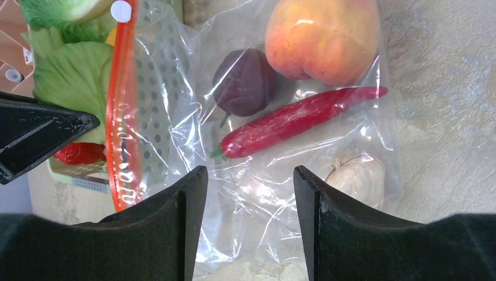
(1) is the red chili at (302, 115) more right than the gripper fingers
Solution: yes
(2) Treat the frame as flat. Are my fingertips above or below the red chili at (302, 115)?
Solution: The fingertips appear below the red chili at (302, 115) in the frame.
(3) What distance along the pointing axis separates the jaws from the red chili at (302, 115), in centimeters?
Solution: Around 7.0 cm forward.
